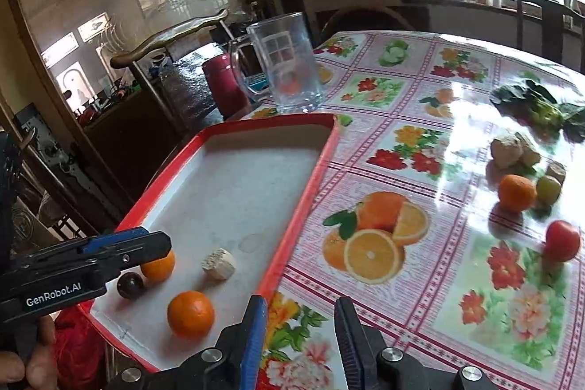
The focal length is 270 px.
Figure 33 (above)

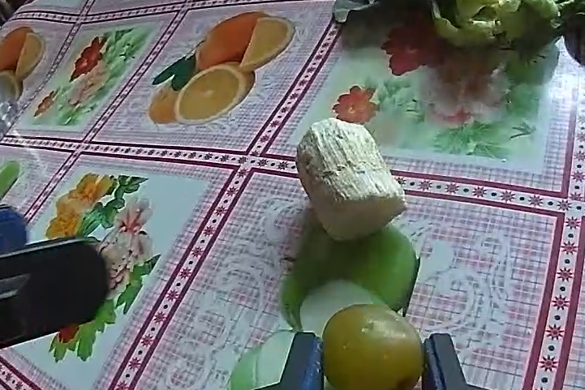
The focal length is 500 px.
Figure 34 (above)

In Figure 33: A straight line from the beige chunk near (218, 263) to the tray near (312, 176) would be 0.104 m long.
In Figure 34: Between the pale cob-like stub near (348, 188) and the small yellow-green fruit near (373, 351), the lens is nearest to the small yellow-green fruit.
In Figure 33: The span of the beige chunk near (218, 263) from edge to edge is 0.025 m.
